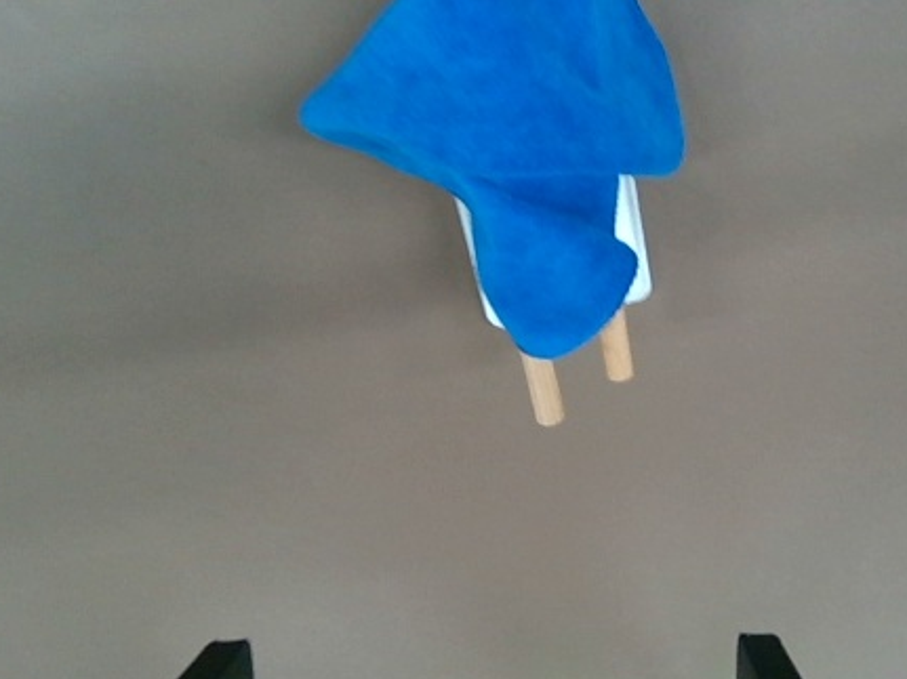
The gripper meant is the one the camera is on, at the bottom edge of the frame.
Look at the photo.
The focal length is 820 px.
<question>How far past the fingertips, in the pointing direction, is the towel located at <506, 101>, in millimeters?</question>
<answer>175 mm</answer>
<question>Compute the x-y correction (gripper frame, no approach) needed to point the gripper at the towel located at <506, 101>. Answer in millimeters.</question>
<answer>left by 8 mm and up by 144 mm</answer>
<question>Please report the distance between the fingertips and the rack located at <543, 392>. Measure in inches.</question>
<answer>9.7 in</answer>
